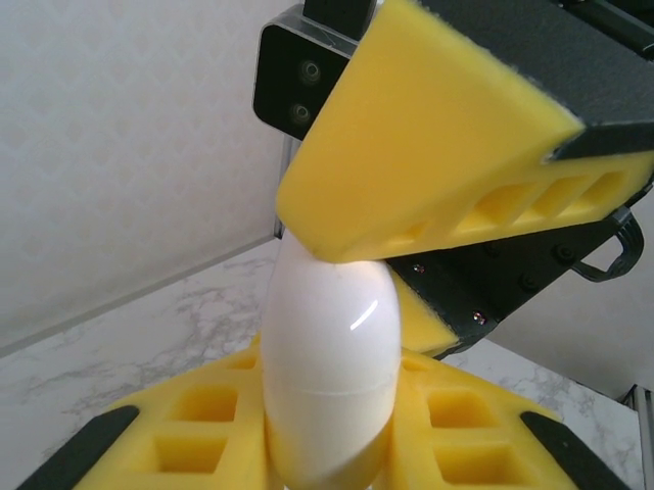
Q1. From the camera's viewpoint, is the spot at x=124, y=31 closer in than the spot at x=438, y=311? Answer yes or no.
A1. no

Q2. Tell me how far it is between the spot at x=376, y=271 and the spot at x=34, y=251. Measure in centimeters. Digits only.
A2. 59.1

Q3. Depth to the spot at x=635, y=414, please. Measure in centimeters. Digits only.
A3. 57.9

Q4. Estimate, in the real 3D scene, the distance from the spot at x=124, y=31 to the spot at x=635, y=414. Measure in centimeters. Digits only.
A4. 88.1

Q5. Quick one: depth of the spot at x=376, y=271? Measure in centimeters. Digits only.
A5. 6.0

